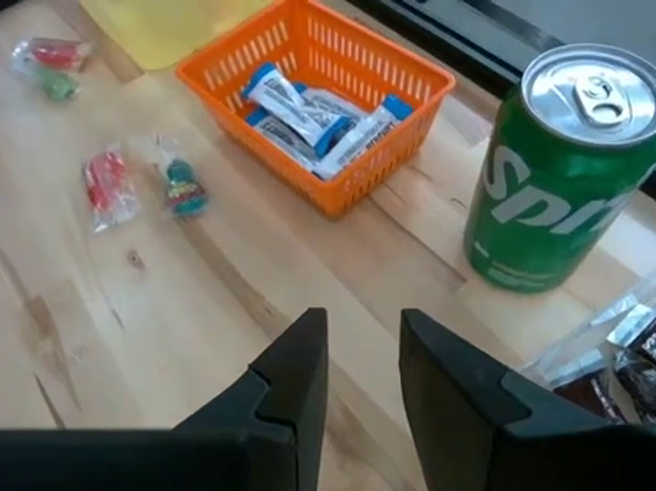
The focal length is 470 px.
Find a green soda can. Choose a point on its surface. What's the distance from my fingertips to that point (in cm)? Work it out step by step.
Where the fingertips would meet: pixel (375, 336), depth ≈ 10.9 cm
Green soda can: pixel (579, 138), depth ≈ 16.6 cm
Forward = object depth - fingertip depth = 16.6 - 10.9 = 5.7 cm
Right of the fingertips ≈ 7.8 cm
Down from the fingertips ≈ -6.1 cm
Distance = √(forward² + right² + down²) = √(5.7² + 7.8² + (-6.1)²) = 11.4 cm
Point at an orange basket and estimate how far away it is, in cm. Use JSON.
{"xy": [329, 55], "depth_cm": 34.7}
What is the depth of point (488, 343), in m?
0.26
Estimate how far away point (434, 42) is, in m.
0.37
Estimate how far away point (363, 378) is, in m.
0.25
